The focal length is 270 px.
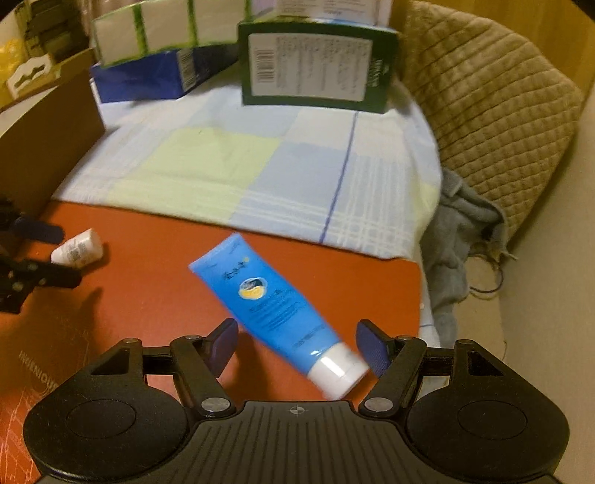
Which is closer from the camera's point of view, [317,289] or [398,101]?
[317,289]

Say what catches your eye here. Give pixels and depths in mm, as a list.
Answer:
- blue tube [268,298]: 178 mm
- white cap [338,369]: 134 mm
- quilted cushion [483,93]: 365 mm
- pill bottle [76,250]: 179 mm

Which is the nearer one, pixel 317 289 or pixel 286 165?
pixel 317 289

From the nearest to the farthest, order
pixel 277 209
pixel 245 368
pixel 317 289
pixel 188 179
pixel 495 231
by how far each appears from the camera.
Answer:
1. pixel 245 368
2. pixel 317 289
3. pixel 277 209
4. pixel 188 179
5. pixel 495 231

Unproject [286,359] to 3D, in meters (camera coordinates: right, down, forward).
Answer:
(-0.006, 0.059, 0.151)

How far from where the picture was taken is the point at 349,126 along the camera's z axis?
0.32 meters

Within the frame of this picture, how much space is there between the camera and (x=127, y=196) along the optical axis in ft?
0.79

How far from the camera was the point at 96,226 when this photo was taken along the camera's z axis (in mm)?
224

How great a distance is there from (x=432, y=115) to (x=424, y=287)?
15.72 inches

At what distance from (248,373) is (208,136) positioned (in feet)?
0.88

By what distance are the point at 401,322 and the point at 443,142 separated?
0.45 m

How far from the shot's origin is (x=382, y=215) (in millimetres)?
233

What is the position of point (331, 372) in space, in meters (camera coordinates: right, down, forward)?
(0.018, 0.060, 0.134)

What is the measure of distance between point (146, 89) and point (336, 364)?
49.7 centimetres

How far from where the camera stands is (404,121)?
0.33 m

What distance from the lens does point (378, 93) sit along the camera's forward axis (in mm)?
320

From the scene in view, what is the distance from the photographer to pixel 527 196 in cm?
47.0

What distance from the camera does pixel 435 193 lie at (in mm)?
284
